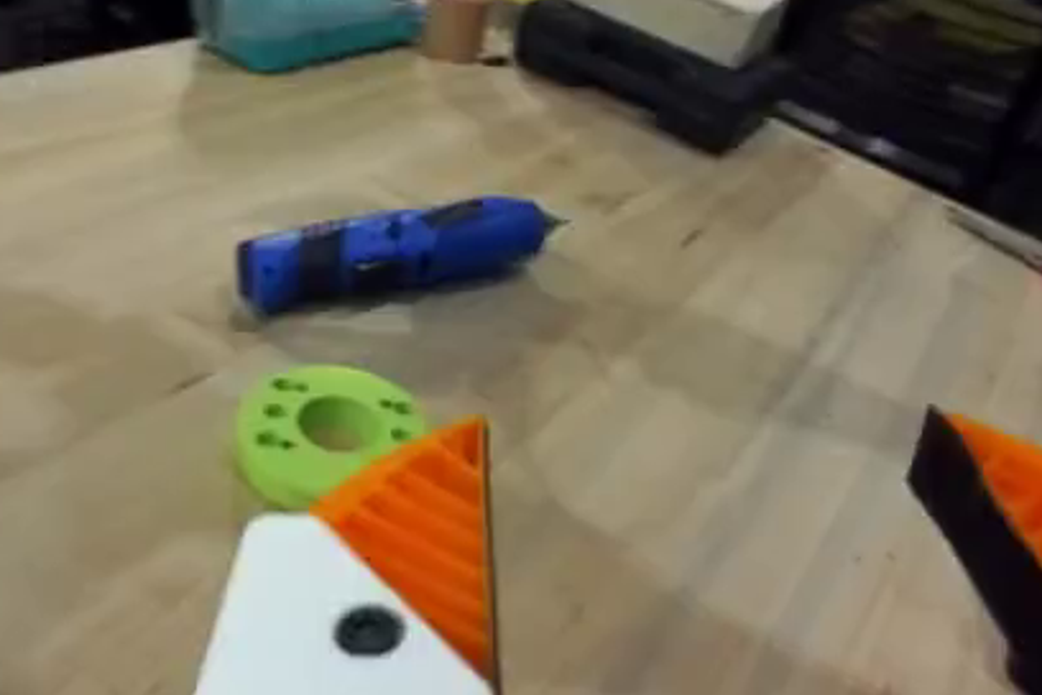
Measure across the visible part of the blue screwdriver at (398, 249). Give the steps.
True span ≈ 4.7 cm
Edges: (392, 209), (405, 290)
Span in pixels = √((405 - 392)² + (290 - 209)²) = 82 px
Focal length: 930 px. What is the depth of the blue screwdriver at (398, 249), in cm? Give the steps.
Depth = focal length × true span / span in pixels = 930 × 4.7 / 82 = 53.3 cm
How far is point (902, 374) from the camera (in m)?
0.62
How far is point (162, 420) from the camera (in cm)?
42.9
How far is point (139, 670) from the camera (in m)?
0.33
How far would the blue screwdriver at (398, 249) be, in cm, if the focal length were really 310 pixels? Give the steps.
Depth = focal length × true span / span in pixels = 310 × 4.7 / 82 = 17.8 cm
